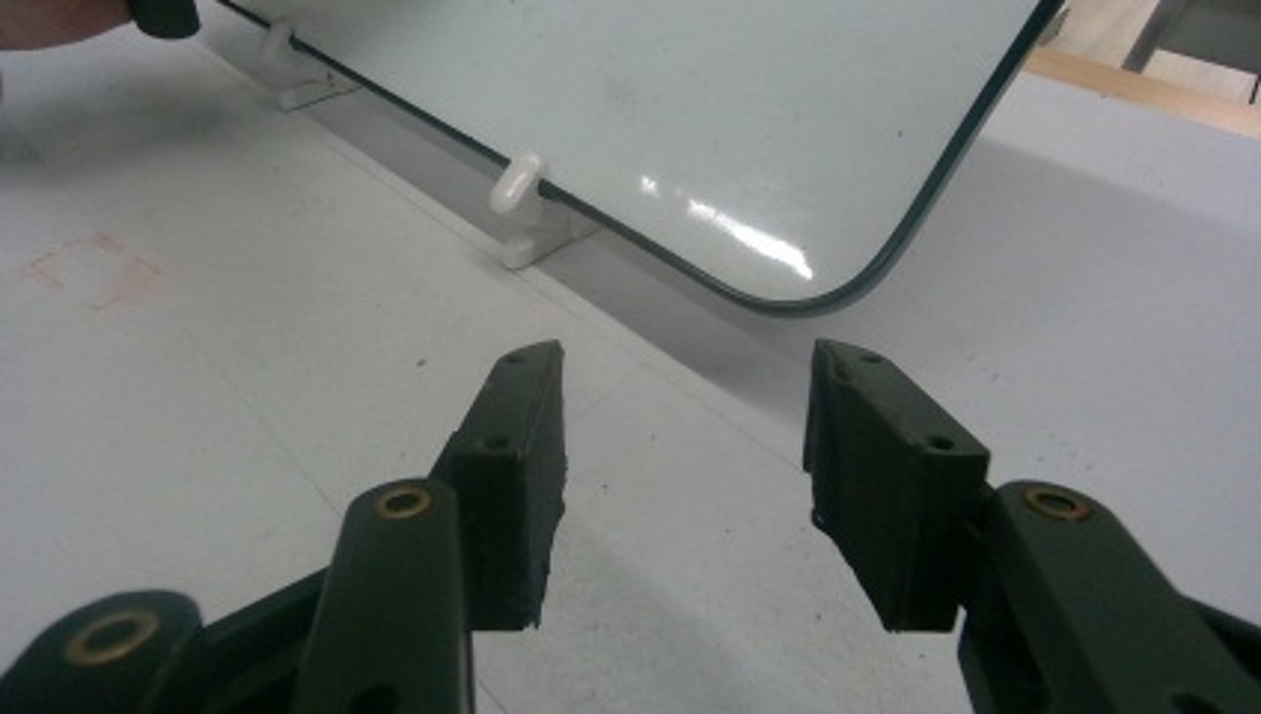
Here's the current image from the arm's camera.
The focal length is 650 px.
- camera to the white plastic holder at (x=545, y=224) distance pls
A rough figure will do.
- 223 millimeters.
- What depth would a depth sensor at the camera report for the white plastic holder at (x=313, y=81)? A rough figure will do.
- 309 millimeters.
